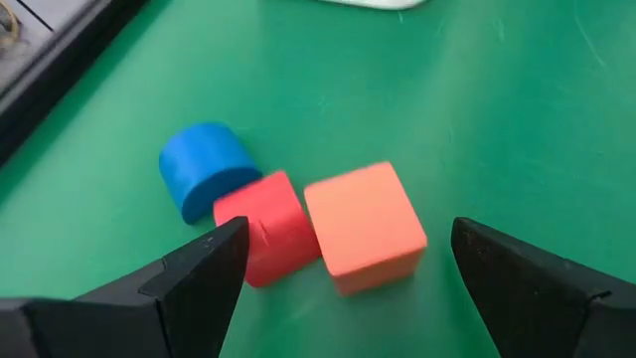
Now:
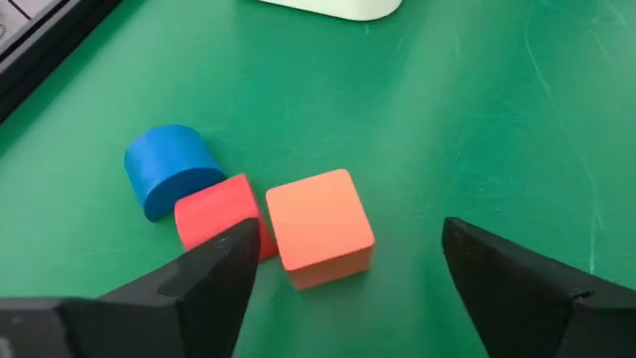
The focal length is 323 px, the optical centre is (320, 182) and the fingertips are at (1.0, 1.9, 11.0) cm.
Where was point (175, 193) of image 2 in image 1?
[212, 194]
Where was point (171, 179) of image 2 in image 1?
[208, 180]
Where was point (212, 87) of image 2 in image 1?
[243, 82]
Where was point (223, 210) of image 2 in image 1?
[262, 210]
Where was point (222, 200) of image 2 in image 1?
[261, 200]
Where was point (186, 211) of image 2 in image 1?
[225, 212]
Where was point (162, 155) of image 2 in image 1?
[197, 155]
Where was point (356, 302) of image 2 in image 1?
[400, 309]
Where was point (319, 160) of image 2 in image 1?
[359, 155]
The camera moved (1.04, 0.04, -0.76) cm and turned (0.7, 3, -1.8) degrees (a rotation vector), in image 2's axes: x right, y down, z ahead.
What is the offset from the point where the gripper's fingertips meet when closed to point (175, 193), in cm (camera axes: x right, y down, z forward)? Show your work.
In image 1: (212, 194)
Lens distortion: small
Without the rotation = (212, 194) rotated by (-0.7, -3, 1.8) degrees = (192, 194)
Disparity in x = 192 − 175 = 17 px
Pixels from centre = 192 − 320 = -128 px
Depth = (focal length × move right − pixels from centre × move ahead) ÷ disparity = (323 × 1.04 − (-128) × (-0.76)) ÷ 17 = (335.92 − 97.28) ÷ 17 = 238.64 ÷ 17 = 14.0 cm
Right of the camera = (x − centre x) × depth ÷ focal length = (175 − 320) × 14.0 ÷ 323 = -6.3 cm
Down from the camera = (y − centre y) × depth ÷ focal length = (193 − 182) × 14.0 ÷ 323 = 0.5 cm
Offset = (right, down, depth) − fingertips = (-6.3, 0.5, 14.0) − (1.0, 1.9, 11.0) = (-7.3, -1.4, 3.0) cm
If I closed now, would that point be between the fingertips? no
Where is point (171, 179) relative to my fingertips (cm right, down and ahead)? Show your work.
In image 1: (208, 180)
Lens distortion: small
Without the rotation = (208, 180) rotated by (-0.7, -3, 1.8) degrees = (189, 180)
Disparity in x = 189 − 171 = 18 px
Pixels from centre = 189 − 320 = -131 px
Depth = (focal length × move right − pixels from centre × move ahead) ÷ disparity = (323 × 1.04 − (-131) × (-0.76)) ÷ 18 = (335.92 − 99.56) ÷ 18 = 236.36 ÷ 18 = 13.1 cm
Right of the camera = (x − centre x) × depth ÷ focal length = (171 − 320) × 13.1 ÷ 323 = -6.0 cm
Down from the camera = (y − centre y) × depth ÷ focal length = (179 − 182) × 13.1 ÷ 323 = -0.1 cm
Offset = (right, down, depth) − fingertips = (-6.0, -0.1, 13.1) − (1.0, 1.9, 11.0) = (-7.0, -2.0, 2.1) cm
If I closed now, would that point be between the fingertips? no
